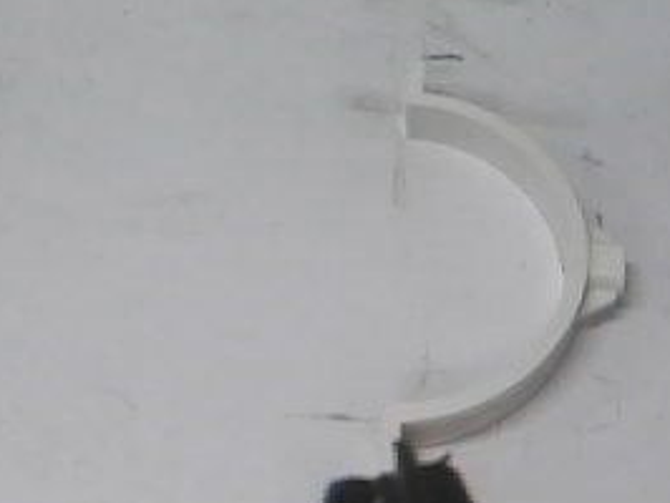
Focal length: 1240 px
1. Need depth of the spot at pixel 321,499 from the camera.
About 367mm.
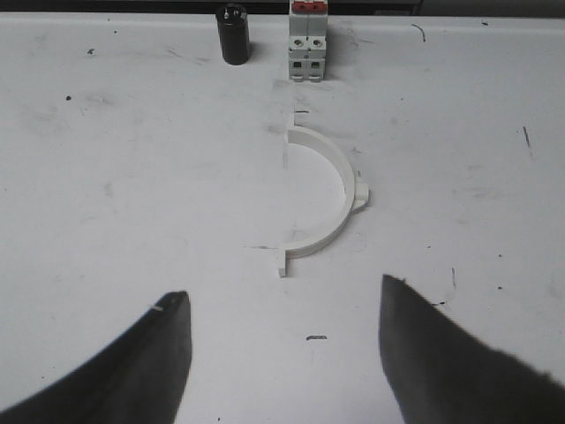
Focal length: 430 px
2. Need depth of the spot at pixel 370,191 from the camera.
About 385mm.
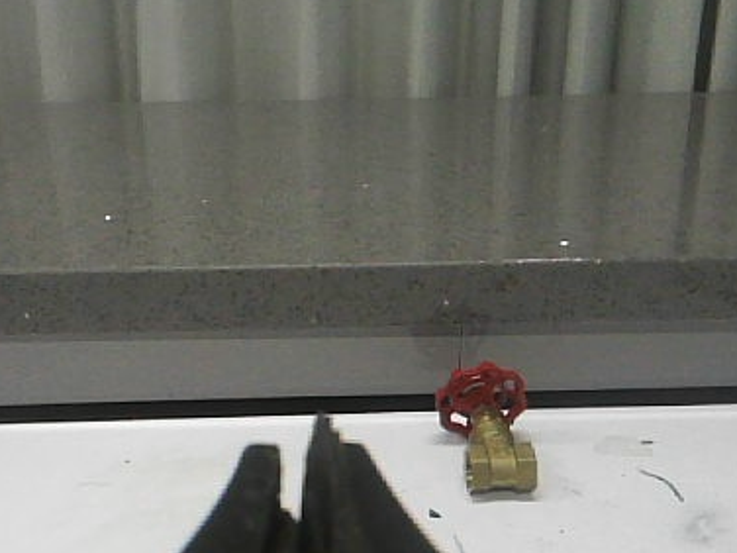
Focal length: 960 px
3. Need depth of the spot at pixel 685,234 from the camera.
About 611mm.
